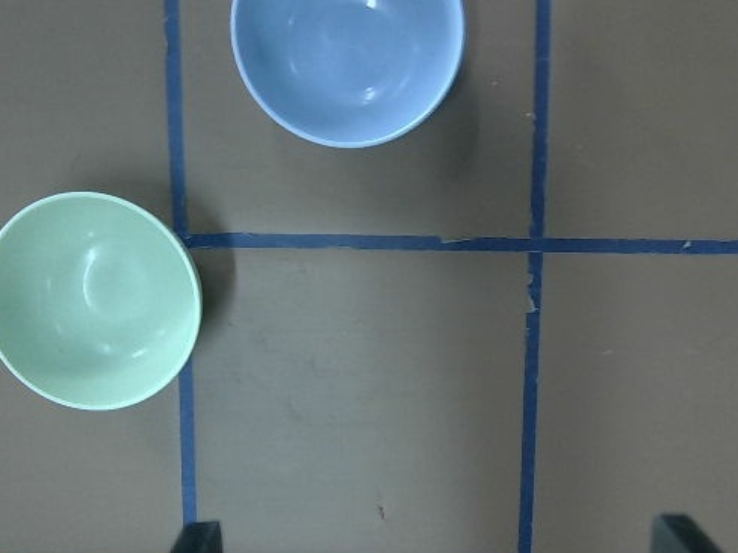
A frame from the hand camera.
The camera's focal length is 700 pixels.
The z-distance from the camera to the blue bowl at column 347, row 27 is 44.7 centimetres.
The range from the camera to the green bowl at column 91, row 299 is 47.1 centimetres.
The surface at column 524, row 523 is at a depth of 49.7 centimetres.
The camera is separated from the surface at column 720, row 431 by 48.3 centimetres.
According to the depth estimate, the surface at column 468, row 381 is 48.4 centimetres from the camera.
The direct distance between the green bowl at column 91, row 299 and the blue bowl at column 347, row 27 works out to 24.5 centimetres.
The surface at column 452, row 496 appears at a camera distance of 49.5 centimetres.
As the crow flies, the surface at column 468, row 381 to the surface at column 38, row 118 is 33.8 centimetres.
